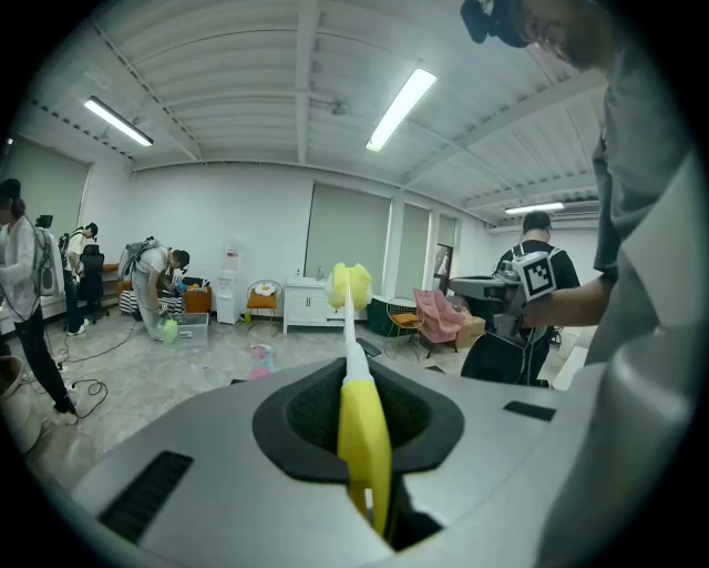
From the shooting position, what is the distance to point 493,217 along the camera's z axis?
358.0cm

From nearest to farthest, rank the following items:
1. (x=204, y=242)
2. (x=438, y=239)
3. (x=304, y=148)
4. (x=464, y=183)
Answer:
(x=304, y=148)
(x=204, y=242)
(x=464, y=183)
(x=438, y=239)

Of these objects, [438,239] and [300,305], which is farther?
[438,239]

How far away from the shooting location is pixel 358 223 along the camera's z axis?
305.7 cm

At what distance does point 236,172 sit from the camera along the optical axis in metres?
2.25

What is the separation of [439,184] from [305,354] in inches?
147.39

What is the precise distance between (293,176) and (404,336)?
132.26 inches

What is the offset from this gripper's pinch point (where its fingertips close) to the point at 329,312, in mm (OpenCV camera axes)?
(-346, 464, 2335)

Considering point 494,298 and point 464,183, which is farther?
point 464,183

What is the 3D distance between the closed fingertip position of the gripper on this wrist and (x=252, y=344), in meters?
2.34

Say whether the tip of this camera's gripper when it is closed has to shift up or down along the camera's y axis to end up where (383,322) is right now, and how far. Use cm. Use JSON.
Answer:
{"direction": "down", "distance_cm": 63.3}

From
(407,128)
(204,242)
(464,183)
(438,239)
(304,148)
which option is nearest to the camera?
(407,128)

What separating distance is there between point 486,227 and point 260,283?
5.57m

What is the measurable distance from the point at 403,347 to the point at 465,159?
297.1cm

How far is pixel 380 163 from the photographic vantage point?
2516 millimetres

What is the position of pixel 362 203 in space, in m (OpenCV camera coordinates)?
(0.203, -1.422, 3.040)

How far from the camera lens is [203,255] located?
226.6 cm

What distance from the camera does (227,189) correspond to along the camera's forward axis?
2.25 meters

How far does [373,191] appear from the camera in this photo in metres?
2.99

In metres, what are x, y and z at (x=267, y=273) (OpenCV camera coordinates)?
(-1.416, -0.070, 2.617)

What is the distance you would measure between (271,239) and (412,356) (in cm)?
280.2

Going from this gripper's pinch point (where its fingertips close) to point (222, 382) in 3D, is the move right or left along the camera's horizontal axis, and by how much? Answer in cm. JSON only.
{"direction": "left", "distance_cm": 119.9}

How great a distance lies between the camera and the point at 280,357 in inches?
68.42

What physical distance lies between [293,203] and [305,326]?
2094 millimetres

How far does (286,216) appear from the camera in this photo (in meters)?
2.62

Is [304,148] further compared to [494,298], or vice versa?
[304,148]

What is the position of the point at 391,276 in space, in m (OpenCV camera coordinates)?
(0.778, -0.018, 3.239)
